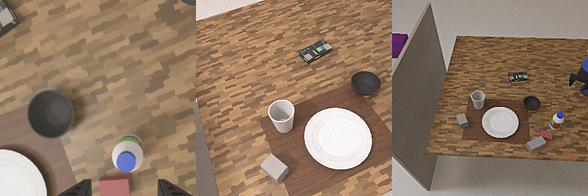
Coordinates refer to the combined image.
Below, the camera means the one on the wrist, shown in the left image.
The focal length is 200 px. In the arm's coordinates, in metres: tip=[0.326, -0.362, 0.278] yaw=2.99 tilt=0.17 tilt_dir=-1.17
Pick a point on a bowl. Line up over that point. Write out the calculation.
Bowl: at (51, 114)
Going straight down, the gripper lands at: (135, 129)
Gap right in the image ≈ -0.179 m
Gap up in the image ≈ 0.031 m
Image right, in the arm's axes = (cos(yaw), sin(yaw)) = (cos(2.99), sin(2.99)) = (-0.989, 0.151)
Image up, in the arm's axes = (-sin(yaw), cos(yaw)) = (-0.151, -0.989)
Move = gap right × image right + gap up × image up = -0.179 × (-0.989, 0.151) + 0.031 × (-0.151, -0.989) = (0.172, -0.058) m
Target = tip + move = (0.326, -0.362) + (0.172, -0.058) = (0.498, -0.420) m
Distance to move = √(0.172² + (-0.058)²) = 0.182 m
Lined up before the move (within 0.02 m)? 0.182 ≥ 0.02, so no
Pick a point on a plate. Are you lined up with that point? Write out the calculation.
Plate: at (2, 189)
Going straight down, the gripper lands at: (135, 129)
Gap right in the image ≈ -0.294 m
Gap up in the image ≈ -0.136 m
Image right, in the arm's axes = (cos(yaw), sin(yaw)) = (cos(2.99), sin(2.99)) = (-0.989, 0.151)
Image up, in the arm's axes = (-sin(yaw), cos(yaw)) = (-0.151, -0.989)
Move = gap right × image right + gap up × image up = -0.294 × (-0.989, 0.151) + (-0.136) × (-0.151, -0.989) = (0.311, 0.090) m
Target = tip + move = (0.326, -0.362) + (0.311, 0.090) = (0.637, -0.272) m
Distance to move = √(0.311² + 0.090²) = 0.324 m
Lined up (within 0.02 m)? 0.324 ≥ 0.02, so no
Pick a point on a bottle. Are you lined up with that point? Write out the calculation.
Bottle: at (128, 153)
Going straight down, the gripper lands at: (135, 129)
Gap right in the image ≈ -0.009 m
Gap up in the image ≈ -0.022 m
Image right, in the arm's axes = (cos(yaw), sin(yaw)) = (cos(2.99), sin(2.99)) = (-0.989, 0.151)
Image up, in the arm's axes = (-sin(yaw), cos(yaw)) = (-0.151, -0.989)
Move = gap right × image right + gap up × image up = -0.009 × (-0.989, 0.151) + (-0.022) × (-0.151, -0.989) = (0.012, 0.020) m
Target = tip + move = (0.326, -0.362) + (0.012, 0.020) = (0.338, -0.342) m
Distance to move = √(0.012² + 0.020²) = 0.023 m
Lined up (within 0.02 m)? 0.023 ≥ 0.02, so no
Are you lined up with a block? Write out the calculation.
Block: at (114, 187)
Going straight down, the gripper lands at: (135, 129)
Gap right in the image ≈ -0.041 m
Gap up in the image ≈ -0.113 m
Image right, in the arm's axes = (cos(yaw), sin(yaw)) = (cos(2.99), sin(2.99)) = (-0.989, 0.151)
Image up, in the arm's axes = (-sin(yaw), cos(yaw)) = (-0.151, -0.989)
Move = gap right × image right + gap up × image up = -0.041 × (-0.989, 0.151) + (-0.113) × (-0.151, -0.989) = (0.058, 0.106) m
Target = tip + move = (0.326, -0.362) + (0.058, 0.106) = (0.384, -0.256) m
Distance to move = √(0.058² + 0.106²) = 0.121 m
Lined up (within 0.02 m)? 0.121 ≥ 0.02, so no
